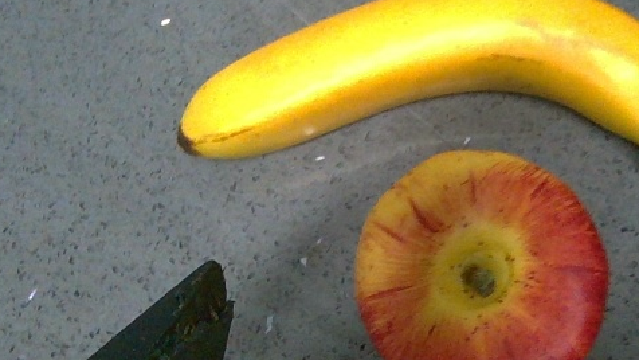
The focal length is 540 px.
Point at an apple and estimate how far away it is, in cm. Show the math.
Pixel: (481, 263)
Edges: (356, 279), (608, 279)
Size in pixels = 608 - 356 = 252 px
Actual size: about 6.1 cm
Distance from the camera = focal length * actual size / size in pixels = 540 * 6.1 / 252 = 13.1 cm
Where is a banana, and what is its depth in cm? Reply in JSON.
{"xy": [544, 39], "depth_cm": 18.3}
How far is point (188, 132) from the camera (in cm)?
19.5
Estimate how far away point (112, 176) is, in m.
0.222
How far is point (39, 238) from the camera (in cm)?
21.3
